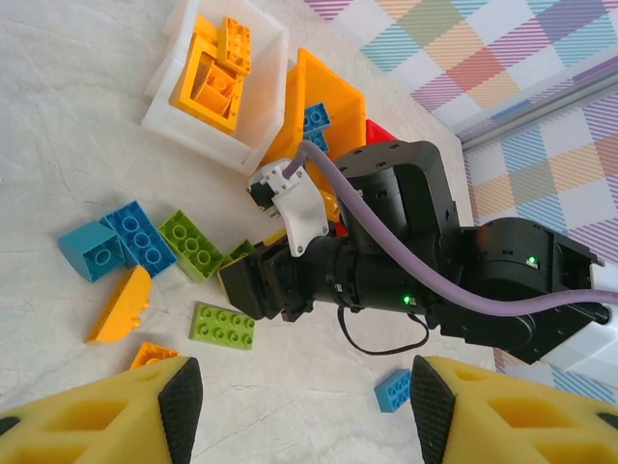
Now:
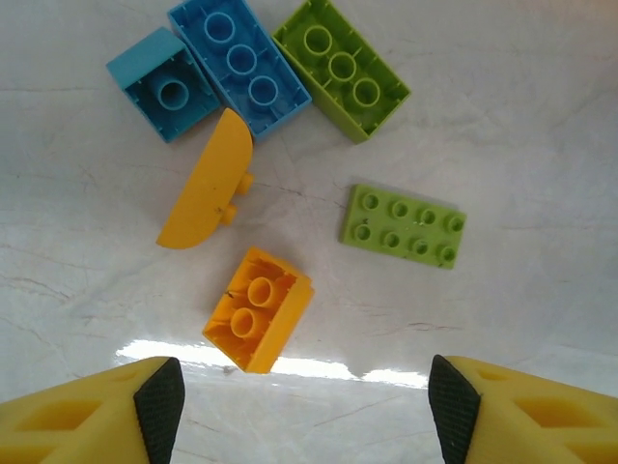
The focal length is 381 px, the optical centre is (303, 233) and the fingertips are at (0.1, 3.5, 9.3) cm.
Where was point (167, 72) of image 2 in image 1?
[103, 246]
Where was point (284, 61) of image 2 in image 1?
[164, 241]
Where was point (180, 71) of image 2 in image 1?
[109, 245]
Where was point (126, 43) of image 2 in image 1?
[65, 227]
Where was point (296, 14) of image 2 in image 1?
[170, 219]
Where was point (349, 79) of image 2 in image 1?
[194, 251]
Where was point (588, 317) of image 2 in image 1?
[320, 372]
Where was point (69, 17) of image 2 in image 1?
[28, 211]
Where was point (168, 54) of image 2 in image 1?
[108, 237]
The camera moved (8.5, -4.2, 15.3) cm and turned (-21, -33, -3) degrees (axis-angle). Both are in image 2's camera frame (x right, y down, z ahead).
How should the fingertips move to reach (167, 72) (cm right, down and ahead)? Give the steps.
In image 1: (103, 246)
Lens distortion: small
Corrected for the turn = (103, 246) rotated by (21, 33, 3) degrees = (340, 100)
Shift in x = 340 − 167 = 173 px
Pixels from centre = 340 − 303 = 37 px
Depth = (focal length × move right − pixels from centre × move ahead) / shift = (381 × 8.5 − 37 × 15.3) / 173 = (3238.5 − 566.1) / 173 = 2672.4 / 173 = 15.4 cm
Right of the camera = (x − centre x) × depth / focal length = (167 − 303) × 15.4 / 381 = -5.5 cm
Down from the camera = (y − centre y) × depth / focal length = (72 − 233) × 15.4 / 381 = -6.5 cm
Offset = (right, down, depth) − fingertips = (-5.5, -6.5, 15.4) − (0.1, 3.5, 9.3) = (-5.6, -10.0, 6.1) cm
Is that point where the fingertips would close? no
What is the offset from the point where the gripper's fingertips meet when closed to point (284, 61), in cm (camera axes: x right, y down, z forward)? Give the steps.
In image 1: (164, 241)
Lens distortion: small
Corrected for the turn = (164, 241) rotated by (21, 33, 3) degrees = (395, 93)
Shift in x = 395 − 284 = 111 px
Pixels from centre = 395 − 303 = 92 px
Depth = (focal length × move right − pixels from centre × move ahead) / shift = (381 × 8.5 − 92 × 15.3) / 111 = (3238.5 − 1407.6) / 111 = 1830.9 / 111 = 16.5 cm
Right of the camera = (x − centre x) × depth / focal length = (284 − 303) × 16.5 / 381 = -0.8 cm
Down from the camera = (y − centre y) × depth / focal length = (61 − 233) × 16.5 / 381 = -7.4 cm
Offset = (right, down, depth) − fingertips = (-0.8, -7.4, 16.5) − (0.1, 3.5, 9.3) = (-0.9, -10.9, 7.2) cm
Is that point where the fingertips would close? no
